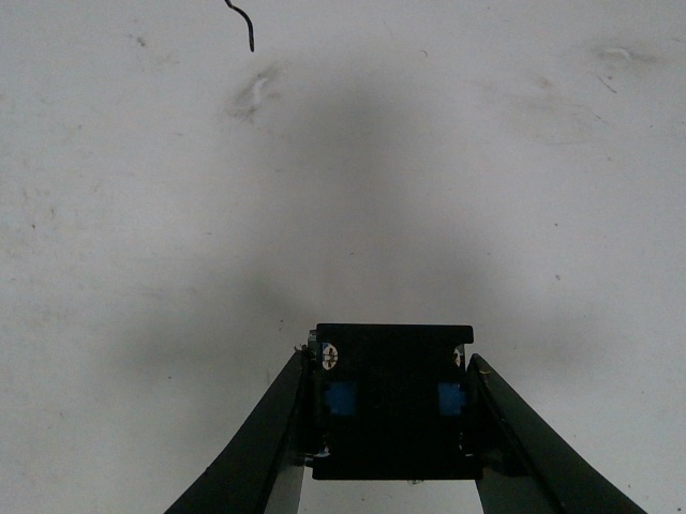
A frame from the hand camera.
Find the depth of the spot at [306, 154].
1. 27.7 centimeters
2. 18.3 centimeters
2
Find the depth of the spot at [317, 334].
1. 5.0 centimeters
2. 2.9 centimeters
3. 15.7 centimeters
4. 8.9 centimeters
4
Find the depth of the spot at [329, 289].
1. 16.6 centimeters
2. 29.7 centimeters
1
